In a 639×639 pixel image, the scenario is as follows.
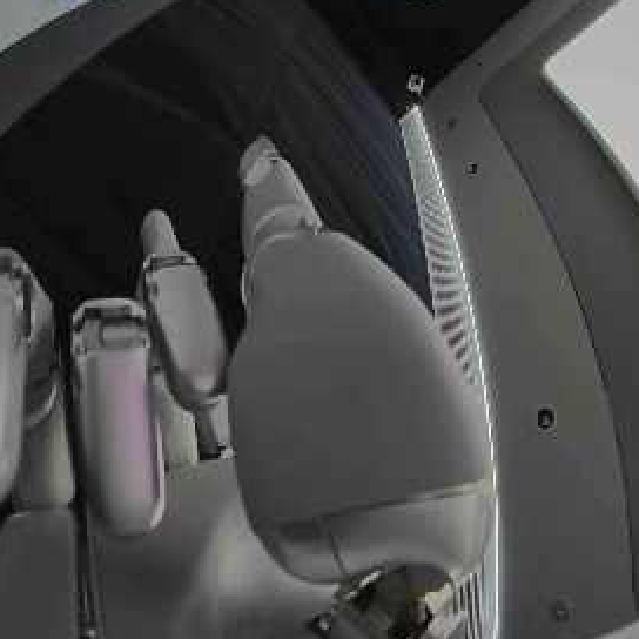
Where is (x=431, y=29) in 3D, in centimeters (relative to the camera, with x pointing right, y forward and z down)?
(115.2, 240.0, -206.9)

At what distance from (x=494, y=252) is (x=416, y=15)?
194.2 centimetres

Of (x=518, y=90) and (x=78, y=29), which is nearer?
(x=78, y=29)

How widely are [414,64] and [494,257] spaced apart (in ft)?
6.036

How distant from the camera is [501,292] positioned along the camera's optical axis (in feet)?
5.325

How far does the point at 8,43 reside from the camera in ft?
0.377

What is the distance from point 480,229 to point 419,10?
178.9cm

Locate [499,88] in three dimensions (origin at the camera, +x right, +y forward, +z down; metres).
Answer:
(1.526, 2.119, -1.398)

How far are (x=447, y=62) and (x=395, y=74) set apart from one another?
0.555 metres

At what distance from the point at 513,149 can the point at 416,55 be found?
132.3 centimetres

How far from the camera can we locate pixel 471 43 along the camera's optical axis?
2.462m

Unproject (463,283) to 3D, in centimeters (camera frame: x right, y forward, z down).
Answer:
(86.4, 182.0, -15.4)

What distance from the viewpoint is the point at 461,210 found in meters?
2.056

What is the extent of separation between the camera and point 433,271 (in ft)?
6.529

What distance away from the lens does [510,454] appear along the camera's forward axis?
50.52 inches

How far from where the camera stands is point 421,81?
8.879 ft

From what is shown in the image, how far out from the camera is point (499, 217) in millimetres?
1797

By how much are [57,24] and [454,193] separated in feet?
7.841

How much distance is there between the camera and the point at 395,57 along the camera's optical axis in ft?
8.381
